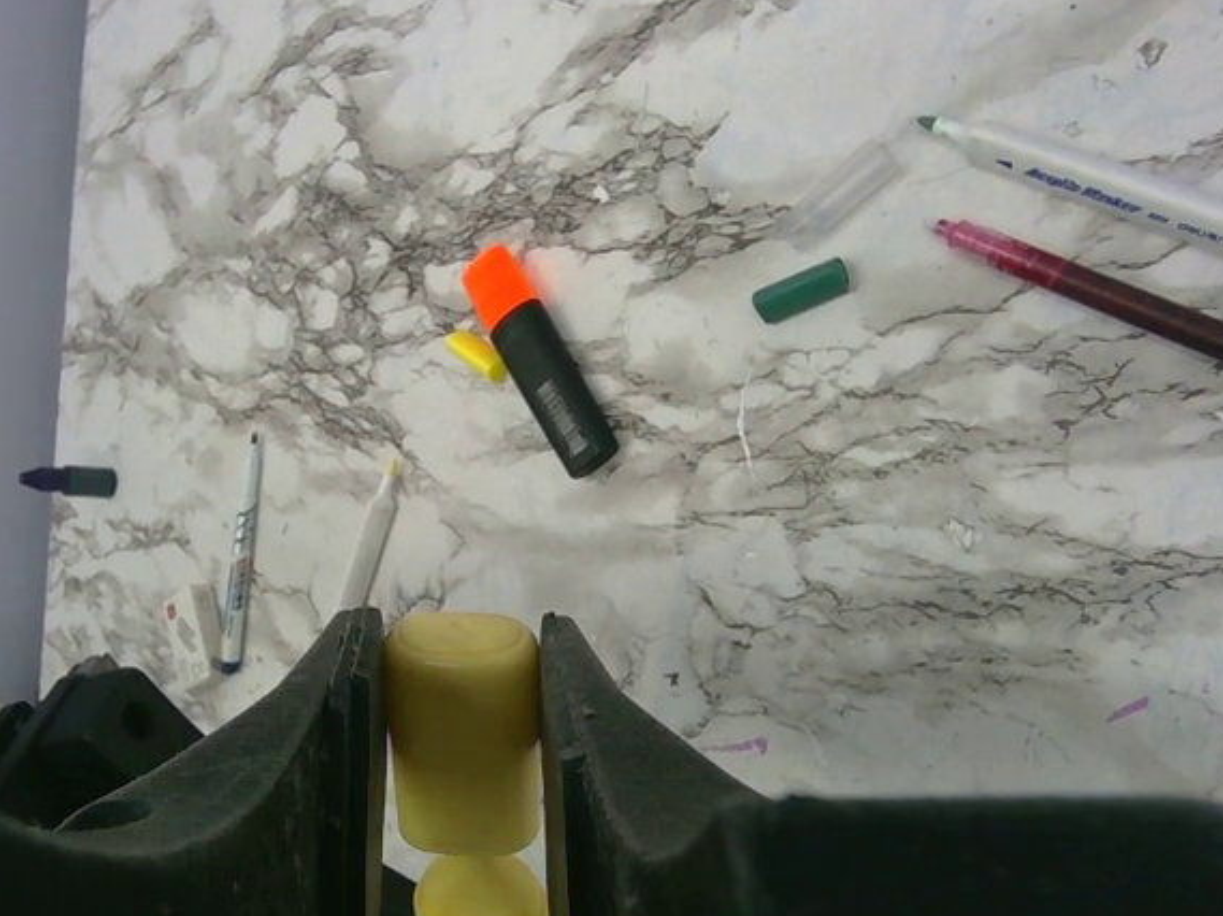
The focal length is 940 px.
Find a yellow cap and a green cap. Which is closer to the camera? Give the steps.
Yellow cap: at (465, 342), depth ≈ 41.0 cm
Green cap: at (813, 284), depth ≈ 31.3 cm
Depths: 31.3 < 41.0
Closer: green cap
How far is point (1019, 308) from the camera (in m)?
0.280
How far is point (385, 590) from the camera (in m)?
0.452
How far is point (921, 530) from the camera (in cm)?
29.7
